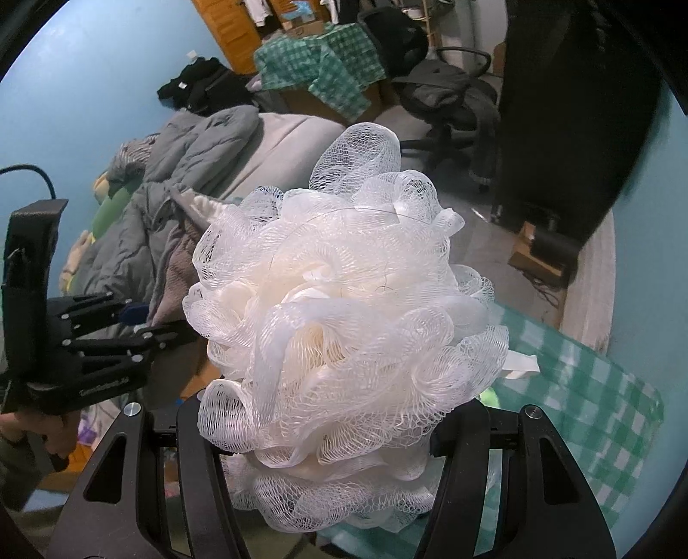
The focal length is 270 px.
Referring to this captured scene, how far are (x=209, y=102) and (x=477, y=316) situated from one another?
1995 millimetres

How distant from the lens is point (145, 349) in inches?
5.03

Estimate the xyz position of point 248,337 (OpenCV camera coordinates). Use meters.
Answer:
(-0.027, 0.019, 0.080)

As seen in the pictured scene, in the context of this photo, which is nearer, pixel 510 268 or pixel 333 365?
pixel 333 365

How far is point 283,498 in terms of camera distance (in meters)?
0.07

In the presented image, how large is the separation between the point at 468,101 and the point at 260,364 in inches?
44.79

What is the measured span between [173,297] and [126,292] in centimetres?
86.5

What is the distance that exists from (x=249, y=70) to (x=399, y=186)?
260.2cm

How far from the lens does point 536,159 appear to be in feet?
2.05

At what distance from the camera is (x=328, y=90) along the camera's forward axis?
1.20 meters

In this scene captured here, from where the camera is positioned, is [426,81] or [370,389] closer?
[370,389]

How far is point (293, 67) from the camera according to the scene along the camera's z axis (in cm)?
121.0

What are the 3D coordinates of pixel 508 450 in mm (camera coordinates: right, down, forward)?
(57, 56, 59)

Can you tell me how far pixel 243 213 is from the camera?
9.5 centimetres

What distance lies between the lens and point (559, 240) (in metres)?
0.74

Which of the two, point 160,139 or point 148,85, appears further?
point 148,85

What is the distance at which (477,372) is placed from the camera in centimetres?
6.4
